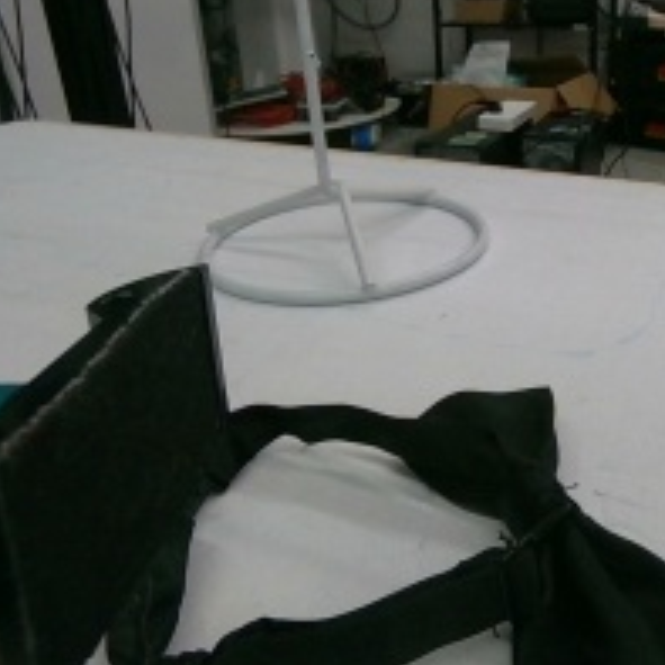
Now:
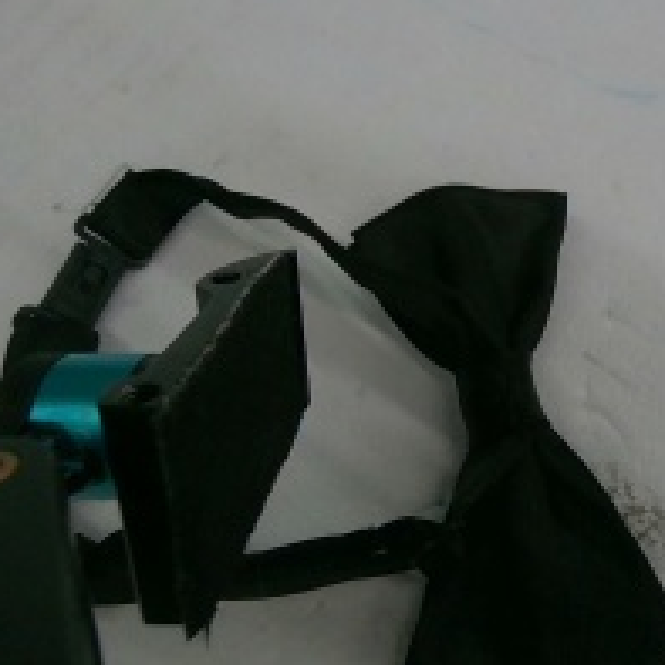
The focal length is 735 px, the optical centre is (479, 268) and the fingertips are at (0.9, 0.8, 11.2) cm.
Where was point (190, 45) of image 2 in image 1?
[248, 369]
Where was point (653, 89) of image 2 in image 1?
[590, 349]
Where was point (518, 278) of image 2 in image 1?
[528, 423]
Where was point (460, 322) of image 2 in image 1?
[493, 450]
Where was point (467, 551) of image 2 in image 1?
[541, 582]
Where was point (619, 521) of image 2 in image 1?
[659, 564]
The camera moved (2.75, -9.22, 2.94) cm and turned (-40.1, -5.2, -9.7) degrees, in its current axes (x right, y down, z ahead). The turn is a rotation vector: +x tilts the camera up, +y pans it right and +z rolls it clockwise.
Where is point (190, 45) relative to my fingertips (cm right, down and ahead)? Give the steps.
Match in image 1: (248, 369)
Lens distortion: small
With the camera's turn undone = (248, 369) rotated by (40.1, 5.2, 9.7) degrees = (320, -235)
Disparity in y = -235 − 45 = -280 px
Pixels from centre = -235 − 268 = -503 px
Depth = (focal length × move down − pixels from centre × move ahead) ÷ disparity = (735 × (-9.22) − (-503) × 2.94) ÷ (-280) = (-6776.7 − (-1478.82)) ÷ (-280) = -5297.88 ÷ (-280) = 18.9 cm
Right of the camera = (x − centre x) × depth ÷ focal length = (190 − 479) × 18.9 ÷ 735 = -7.4 cm
Down from the camera = (y − centre y) × depth ÷ focal length = (45 − 268) × 18.9 ÷ 735 = -5.7 cm
From the fingertips = (right, down, depth) − fingertips = (-7.4, -5.7, 18.9) − (0.9, 0.8, 11.2) = (-8.3, -6.5, 7.7) cm
If I closed now, would that point be between the fingertips? no
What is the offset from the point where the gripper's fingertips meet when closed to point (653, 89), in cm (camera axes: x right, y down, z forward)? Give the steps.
Match in image 1: (590, 349)
Lens distortion: small
With the camera's turn undone = (590, 349) rotated by (40.1, 5.2, 9.7) degrees = (722, -195)
Disparity in y = -195 − 89 = -284 px
Pixels from centre = -195 − 268 = -463 px
Depth = (focal length × move down − pixels from centre × move ahead) ÷ disparity = (735 × (-9.22) − (-463) × 2.94) ÷ (-284) = (-6776.7 − (-1361.22)) ÷ (-284) = -5415.48 ÷ (-284) = 19.1 cm
Right of the camera = (x − centre x) × depth ÷ focal length = (653 − 479) × 19.1 ÷ 735 = 4.5 cm
Down from the camera = (y − centre y) × depth ÷ focal length = (89 − 268) × 19.1 ÷ 735 = -4.7 cm
From the fingertips = (right, down, depth) − fingertips = (4.5, -4.7, 19.1) − (0.9, 0.8, 11.2) = (3.6, -5.5, 7.9) cm
If I closed now, would that point be between the fingertips? no
